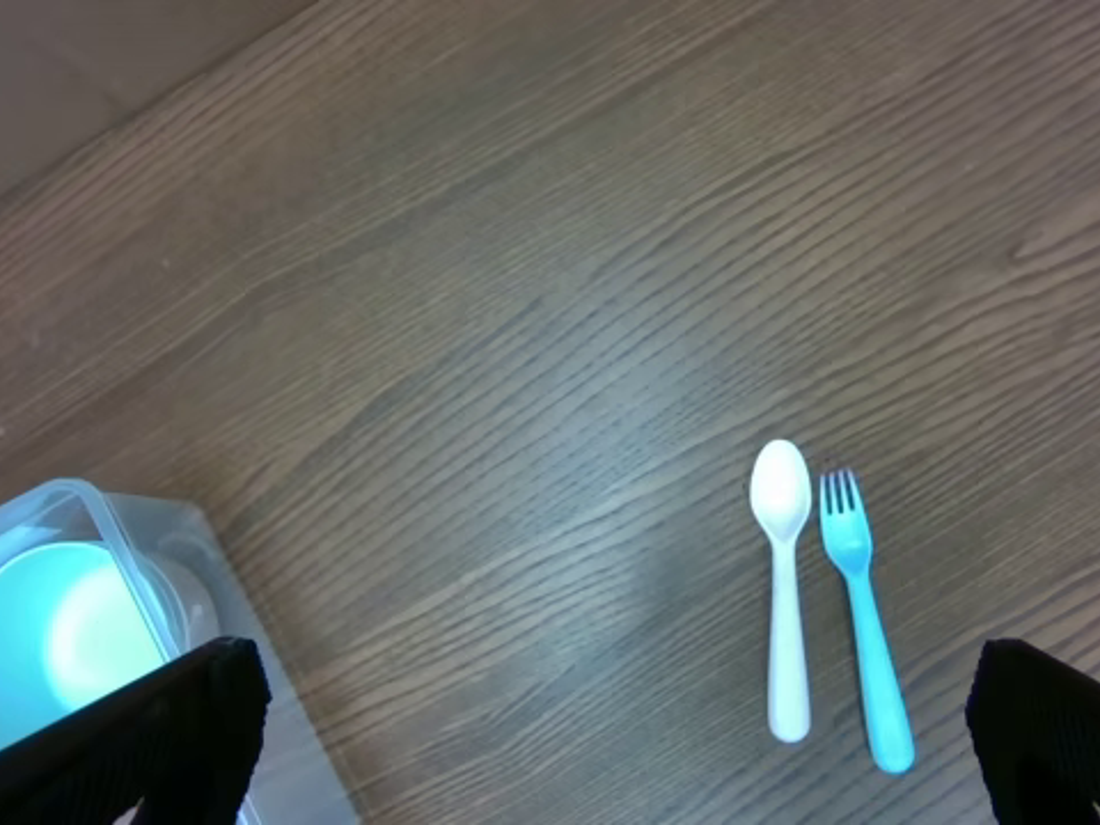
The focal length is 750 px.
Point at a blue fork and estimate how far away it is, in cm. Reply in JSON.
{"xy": [844, 514], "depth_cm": 40.2}
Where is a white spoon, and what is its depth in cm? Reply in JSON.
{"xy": [782, 480], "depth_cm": 40.4}
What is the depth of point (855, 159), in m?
0.43
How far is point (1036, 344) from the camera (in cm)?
41.1
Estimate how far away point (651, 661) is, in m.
0.41
